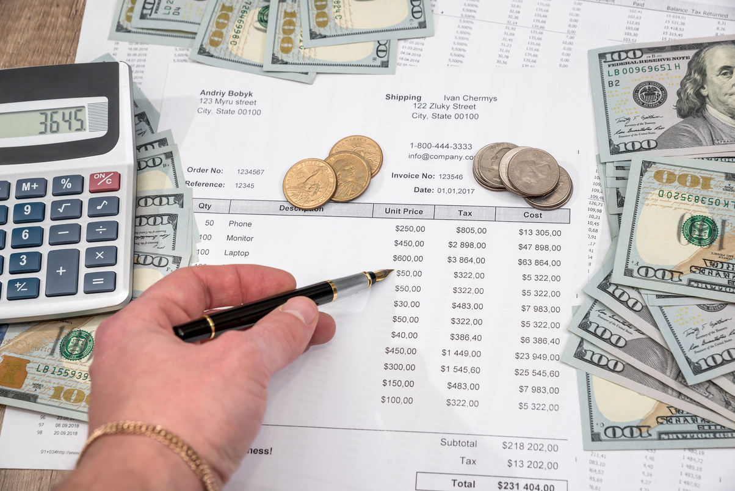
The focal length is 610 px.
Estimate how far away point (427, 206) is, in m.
0.310
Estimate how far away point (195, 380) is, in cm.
21.2
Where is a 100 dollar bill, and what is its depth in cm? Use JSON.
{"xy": [154, 267], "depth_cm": 30.6}
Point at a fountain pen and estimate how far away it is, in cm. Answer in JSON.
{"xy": [275, 301], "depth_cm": 26.0}
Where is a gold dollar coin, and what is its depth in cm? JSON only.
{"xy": [361, 151], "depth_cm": 31.9}
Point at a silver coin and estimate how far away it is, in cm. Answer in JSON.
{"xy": [533, 172], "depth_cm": 30.3}
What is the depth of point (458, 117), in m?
0.324
